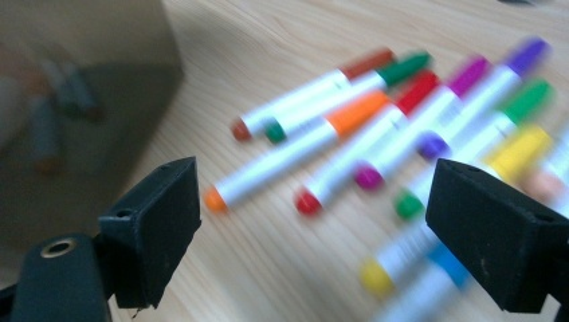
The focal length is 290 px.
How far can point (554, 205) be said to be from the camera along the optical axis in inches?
5.63

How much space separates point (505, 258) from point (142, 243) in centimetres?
7.8

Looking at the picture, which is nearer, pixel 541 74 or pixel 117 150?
pixel 117 150

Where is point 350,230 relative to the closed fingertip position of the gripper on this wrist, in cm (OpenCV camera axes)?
(2.7, 3.1, 4.5)

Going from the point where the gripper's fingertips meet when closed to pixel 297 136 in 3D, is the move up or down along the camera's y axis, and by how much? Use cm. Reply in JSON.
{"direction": "up", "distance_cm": 2.2}

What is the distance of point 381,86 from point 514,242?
0.16m

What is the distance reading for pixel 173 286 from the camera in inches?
5.94

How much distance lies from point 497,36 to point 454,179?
0.23 metres

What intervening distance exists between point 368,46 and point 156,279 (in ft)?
0.80

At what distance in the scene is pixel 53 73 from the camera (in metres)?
0.14

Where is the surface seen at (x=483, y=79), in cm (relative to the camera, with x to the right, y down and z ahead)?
(13.4, -5.4, 19.4)

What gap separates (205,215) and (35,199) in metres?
0.08

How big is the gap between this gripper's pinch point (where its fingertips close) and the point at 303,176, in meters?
0.07

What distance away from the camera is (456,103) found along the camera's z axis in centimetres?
18.4

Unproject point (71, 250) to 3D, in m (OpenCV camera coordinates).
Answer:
(-0.042, 0.018, 0.057)

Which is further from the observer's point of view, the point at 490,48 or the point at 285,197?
the point at 490,48

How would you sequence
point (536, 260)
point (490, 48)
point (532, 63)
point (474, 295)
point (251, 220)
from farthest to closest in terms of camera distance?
1. point (490, 48)
2. point (532, 63)
3. point (251, 220)
4. point (474, 295)
5. point (536, 260)

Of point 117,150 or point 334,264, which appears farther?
point 117,150

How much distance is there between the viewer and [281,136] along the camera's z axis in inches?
7.49

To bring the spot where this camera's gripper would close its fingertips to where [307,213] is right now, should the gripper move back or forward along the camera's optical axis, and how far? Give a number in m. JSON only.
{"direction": "forward", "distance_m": 0.048}

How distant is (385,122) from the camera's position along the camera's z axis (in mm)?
179

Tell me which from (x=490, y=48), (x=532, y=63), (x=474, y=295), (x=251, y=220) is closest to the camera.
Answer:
(x=474, y=295)

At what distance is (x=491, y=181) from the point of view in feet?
0.24

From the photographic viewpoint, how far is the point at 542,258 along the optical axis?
0.06m

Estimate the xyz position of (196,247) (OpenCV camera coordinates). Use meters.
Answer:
(-0.049, 0.048, 0.162)

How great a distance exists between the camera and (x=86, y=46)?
151 millimetres

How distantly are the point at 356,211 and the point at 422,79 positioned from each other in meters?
0.10
